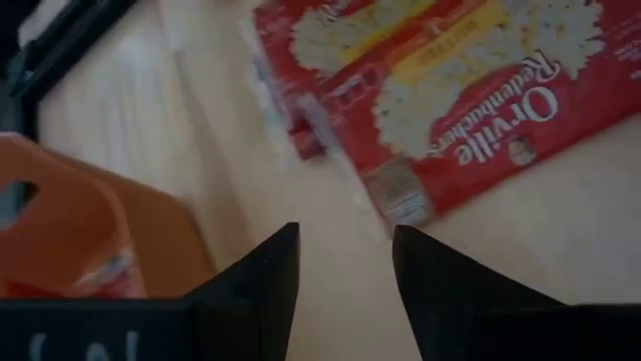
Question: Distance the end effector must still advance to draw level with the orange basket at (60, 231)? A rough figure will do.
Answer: 127mm

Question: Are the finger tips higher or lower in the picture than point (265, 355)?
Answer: higher

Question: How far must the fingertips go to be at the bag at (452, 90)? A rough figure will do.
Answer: 125mm

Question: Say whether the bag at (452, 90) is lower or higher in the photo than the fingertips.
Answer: higher

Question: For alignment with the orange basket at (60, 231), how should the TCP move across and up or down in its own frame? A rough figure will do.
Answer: left: 217mm, then down: 66mm

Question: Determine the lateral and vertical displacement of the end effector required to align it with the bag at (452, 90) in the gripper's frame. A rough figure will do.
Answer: right: 65mm, then up: 42mm

